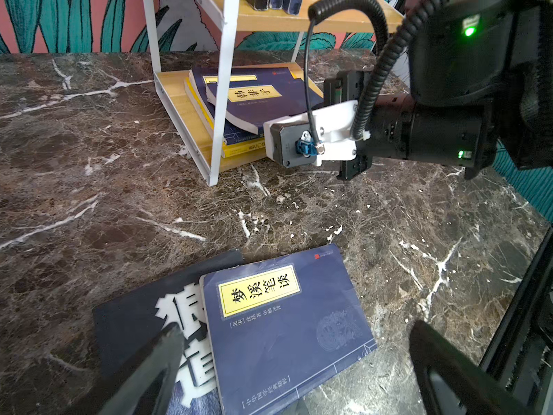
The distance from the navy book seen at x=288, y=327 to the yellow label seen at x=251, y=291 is 55 millimeters.
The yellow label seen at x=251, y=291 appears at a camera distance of 257 millimeters.
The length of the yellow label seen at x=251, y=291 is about 91 millimeters.
